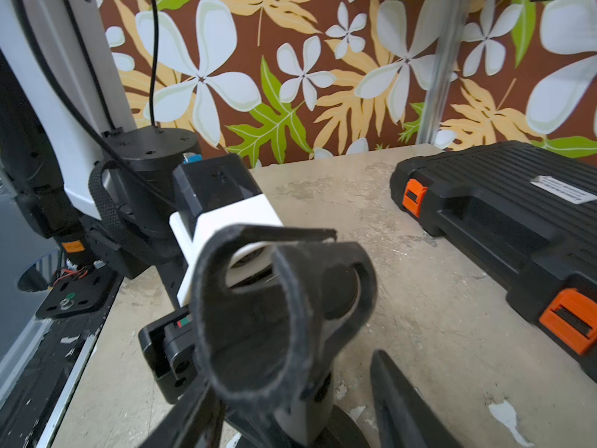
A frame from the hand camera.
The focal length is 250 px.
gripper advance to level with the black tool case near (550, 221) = 196 mm.
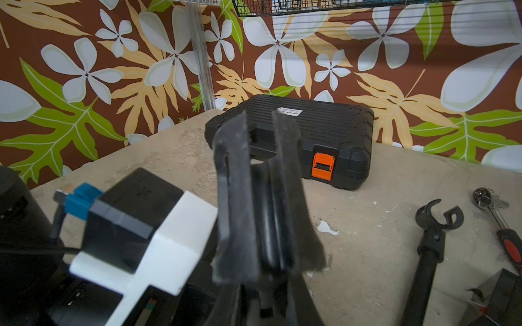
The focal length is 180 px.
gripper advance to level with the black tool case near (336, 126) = 325 mm.
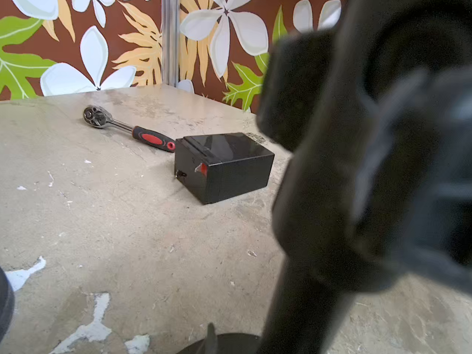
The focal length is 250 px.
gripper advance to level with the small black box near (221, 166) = 187 mm.
